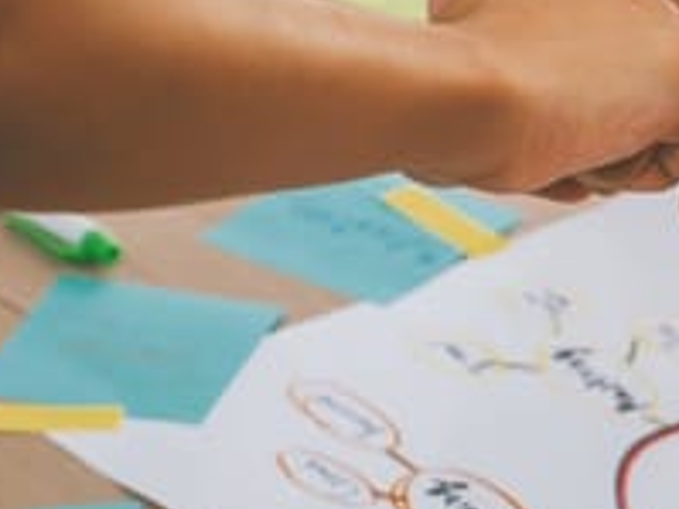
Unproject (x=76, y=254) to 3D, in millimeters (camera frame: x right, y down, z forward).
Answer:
(-85, 0, 1117)

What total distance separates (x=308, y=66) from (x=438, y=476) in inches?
6.0

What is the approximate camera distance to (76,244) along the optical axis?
3.66 ft

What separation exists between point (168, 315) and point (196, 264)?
0.04 metres

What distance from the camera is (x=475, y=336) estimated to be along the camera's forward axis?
1.07 metres

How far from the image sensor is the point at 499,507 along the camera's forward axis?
99 centimetres

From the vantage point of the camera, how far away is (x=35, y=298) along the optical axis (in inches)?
43.5

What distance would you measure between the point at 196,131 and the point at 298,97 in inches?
1.5

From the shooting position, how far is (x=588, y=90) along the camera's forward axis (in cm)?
104

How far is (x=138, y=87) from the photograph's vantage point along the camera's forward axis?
33.6 inches

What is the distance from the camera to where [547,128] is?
40.3 inches

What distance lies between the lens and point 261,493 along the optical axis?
100 centimetres

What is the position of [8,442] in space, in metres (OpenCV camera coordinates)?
(-0.10, 0.06, 1.04)

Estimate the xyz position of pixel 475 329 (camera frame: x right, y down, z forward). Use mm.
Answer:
(44, 24, 1077)

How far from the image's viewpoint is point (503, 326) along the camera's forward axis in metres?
1.08

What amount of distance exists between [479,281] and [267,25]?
220mm
